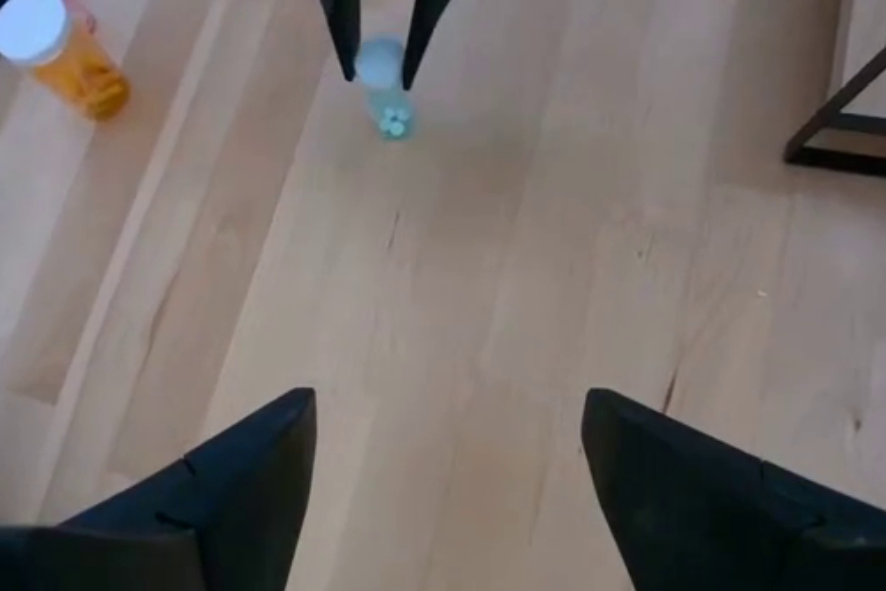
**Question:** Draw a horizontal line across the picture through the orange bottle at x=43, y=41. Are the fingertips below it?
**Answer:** yes

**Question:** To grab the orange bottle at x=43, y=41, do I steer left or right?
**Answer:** left

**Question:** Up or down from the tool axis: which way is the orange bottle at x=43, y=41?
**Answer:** up

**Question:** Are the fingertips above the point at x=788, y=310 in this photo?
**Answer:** no

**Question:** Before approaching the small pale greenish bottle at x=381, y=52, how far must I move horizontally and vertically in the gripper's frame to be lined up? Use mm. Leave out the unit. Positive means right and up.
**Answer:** (-18, 86)

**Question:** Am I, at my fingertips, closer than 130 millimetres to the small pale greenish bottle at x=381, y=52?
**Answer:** no

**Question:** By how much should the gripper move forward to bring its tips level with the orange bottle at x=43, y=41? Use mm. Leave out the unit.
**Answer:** 254

